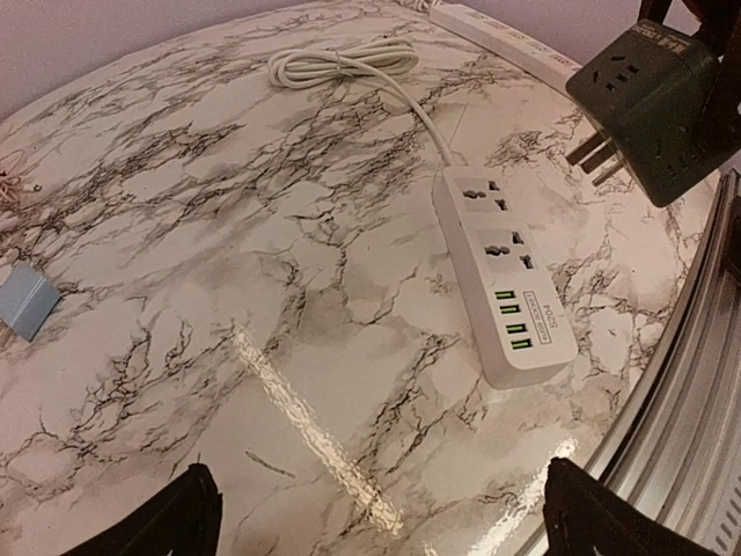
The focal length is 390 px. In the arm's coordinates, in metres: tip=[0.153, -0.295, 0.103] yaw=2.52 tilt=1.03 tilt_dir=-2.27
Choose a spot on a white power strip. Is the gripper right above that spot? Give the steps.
White power strip: pixel (523, 335)
Spot straight below the gripper: (358, 504)
Offset right in the image ≈ 0.087 m
Offset up in the image ≈ 0.082 m
Image right, in the arm's axes = (cos(yaw), sin(yaw)) = (cos(2.52), sin(2.52)) = (-0.813, 0.582)
Image up, in the arm's axes = (-sin(yaw), cos(yaw)) = (-0.582, -0.813)
Move = offset right × image right + offset up × image up = 0.087 × (-0.813, 0.582) + 0.082 × (-0.582, -0.813) = (-0.118, -0.016) m
Goal = tip + move = (0.153, -0.295) + (-0.118, -0.016) = (0.035, -0.311) m
Distance to move = √((-0.118)² + (-0.016)²) = 0.119 m
Lined up (within 0.02 m)? 0.119 ≥ 0.02, so no
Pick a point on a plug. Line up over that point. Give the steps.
Plug: pixel (644, 89)
Spot straight below the gripper: (358, 504)
Offset right in the image ≈ 0.090 m
Offset up in the image ≈ 0.110 m
Image right, in the arm's axes = (cos(yaw), sin(yaw)) = (cos(2.52), sin(2.52)) = (-0.813, 0.582)
Image up, in the arm's axes = (-sin(yaw), cos(yaw)) = (-0.582, -0.813)
Move = offset right × image right + offset up × image up = 0.090 × (-0.813, 0.582) + 0.110 × (-0.582, -0.813) = (-0.137, -0.037) m
Goal = tip + move = (0.153, -0.295) + (-0.137, -0.037) = (0.016, -0.332) m
Distance to move = √((-0.137)² + (-0.037)²) = 0.142 m
Already lined up (within 0.02 m)? 0.142 ≥ 0.02, so no
